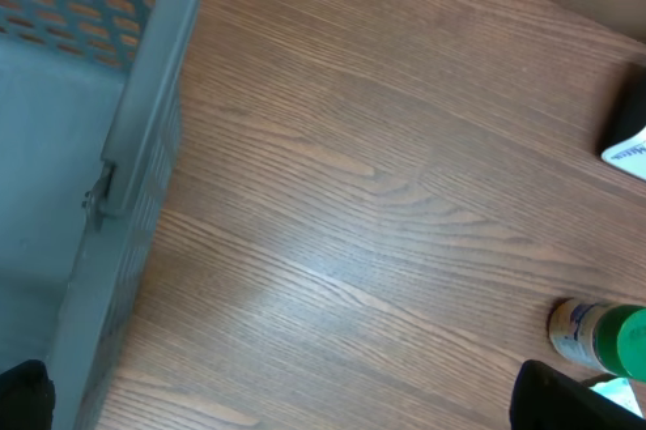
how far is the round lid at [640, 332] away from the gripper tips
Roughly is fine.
0.43 m
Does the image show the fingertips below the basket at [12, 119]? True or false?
true
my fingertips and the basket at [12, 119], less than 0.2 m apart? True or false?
false
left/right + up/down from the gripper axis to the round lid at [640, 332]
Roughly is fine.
right: 0.33 m, down: 0.16 m
